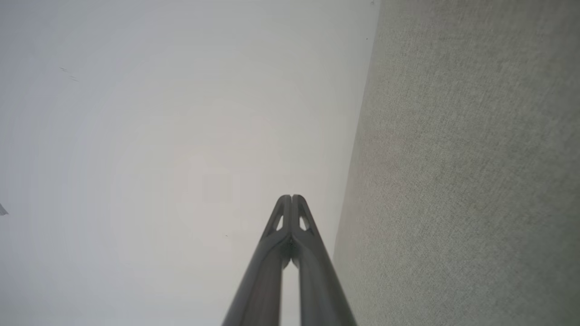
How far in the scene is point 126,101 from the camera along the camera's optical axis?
0.48m

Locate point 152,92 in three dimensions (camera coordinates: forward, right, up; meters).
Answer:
(0.482, -0.298, 0.154)

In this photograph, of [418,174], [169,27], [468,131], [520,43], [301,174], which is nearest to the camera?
[520,43]

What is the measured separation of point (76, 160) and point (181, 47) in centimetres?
37.3

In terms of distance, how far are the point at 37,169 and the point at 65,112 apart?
18.0cm

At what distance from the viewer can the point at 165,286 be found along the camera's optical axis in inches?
28.32

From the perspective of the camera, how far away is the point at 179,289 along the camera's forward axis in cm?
73.2

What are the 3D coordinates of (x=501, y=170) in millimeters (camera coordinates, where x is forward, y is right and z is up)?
(120, 120, -5)

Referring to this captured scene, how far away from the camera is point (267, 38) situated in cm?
47.7

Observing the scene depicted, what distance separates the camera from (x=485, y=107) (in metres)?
0.13

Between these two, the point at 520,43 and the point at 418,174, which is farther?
the point at 418,174

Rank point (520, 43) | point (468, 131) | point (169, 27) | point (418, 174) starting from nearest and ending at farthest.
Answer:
point (520, 43) → point (468, 131) → point (418, 174) → point (169, 27)

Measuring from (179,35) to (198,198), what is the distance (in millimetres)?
385

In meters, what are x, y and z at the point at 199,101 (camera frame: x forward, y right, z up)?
(0.503, -0.201, 0.138)

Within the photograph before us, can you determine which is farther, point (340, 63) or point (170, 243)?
point (170, 243)

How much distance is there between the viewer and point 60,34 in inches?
16.47

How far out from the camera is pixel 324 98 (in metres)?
0.54

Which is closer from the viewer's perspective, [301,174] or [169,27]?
[169,27]

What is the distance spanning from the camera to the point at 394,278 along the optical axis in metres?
0.23

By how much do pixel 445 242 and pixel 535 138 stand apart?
0.09 m

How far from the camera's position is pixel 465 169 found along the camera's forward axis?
0.14 m

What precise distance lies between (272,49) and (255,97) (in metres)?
0.11

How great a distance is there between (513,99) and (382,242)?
0.19 m
